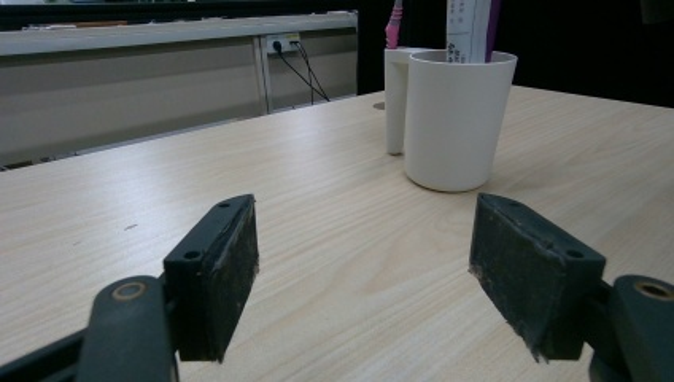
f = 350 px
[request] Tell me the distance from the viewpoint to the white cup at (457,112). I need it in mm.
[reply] 239 mm
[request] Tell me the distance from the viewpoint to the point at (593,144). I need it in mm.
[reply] 352 mm
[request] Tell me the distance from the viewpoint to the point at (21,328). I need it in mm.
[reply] 169 mm
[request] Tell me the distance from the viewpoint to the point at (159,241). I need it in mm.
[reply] 229 mm
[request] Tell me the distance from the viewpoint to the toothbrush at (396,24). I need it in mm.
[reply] 293 mm
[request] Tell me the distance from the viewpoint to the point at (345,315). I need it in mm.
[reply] 170 mm
